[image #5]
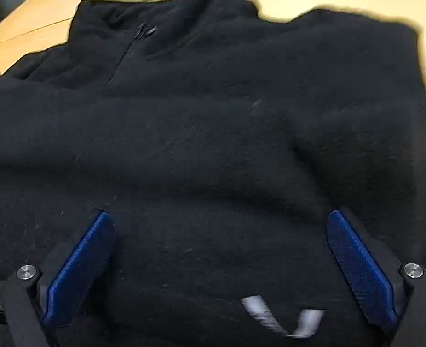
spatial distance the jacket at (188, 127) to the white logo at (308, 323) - 10.4 centimetres.
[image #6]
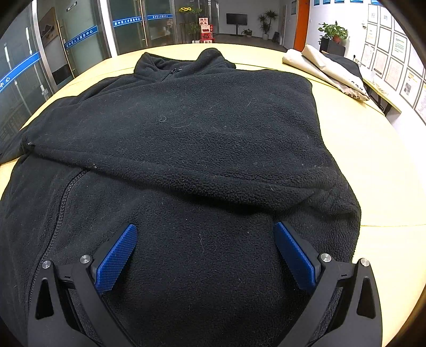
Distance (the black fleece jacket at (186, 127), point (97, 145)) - 10.5 centimetres.
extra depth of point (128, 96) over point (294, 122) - 8.0 centimetres.
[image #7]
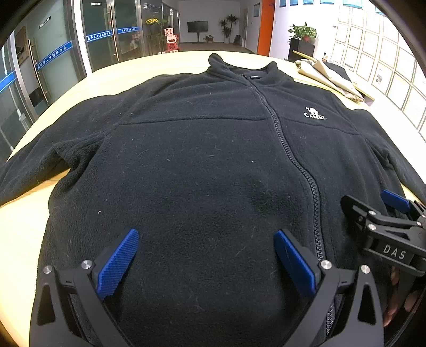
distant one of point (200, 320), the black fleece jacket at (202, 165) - The black fleece jacket at (202, 165).
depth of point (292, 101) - 23.8 centimetres.
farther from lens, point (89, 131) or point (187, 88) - Point (187, 88).
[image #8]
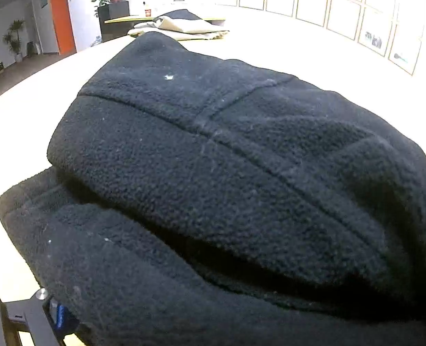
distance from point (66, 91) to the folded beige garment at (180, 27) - 44.9 centimetres.
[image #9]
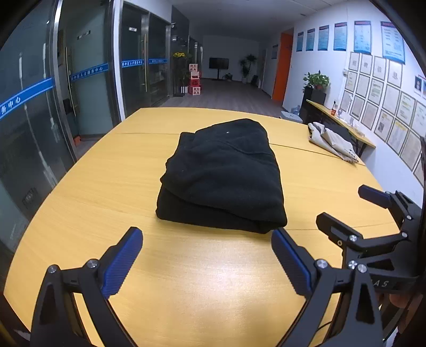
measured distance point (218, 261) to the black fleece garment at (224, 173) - 14.6 centimetres.
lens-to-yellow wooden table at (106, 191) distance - 32.4 centimetres.
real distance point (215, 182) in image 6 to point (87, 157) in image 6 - 13.8 centimetres.
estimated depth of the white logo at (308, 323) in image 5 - 8.5 centimetres.
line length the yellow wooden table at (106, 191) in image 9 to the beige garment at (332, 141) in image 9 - 86.1 centimetres.
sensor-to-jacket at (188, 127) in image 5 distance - 14.2 centimetres.
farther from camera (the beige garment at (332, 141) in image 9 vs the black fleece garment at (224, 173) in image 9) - The beige garment.
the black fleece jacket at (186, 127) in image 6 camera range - 15.1 centimetres.
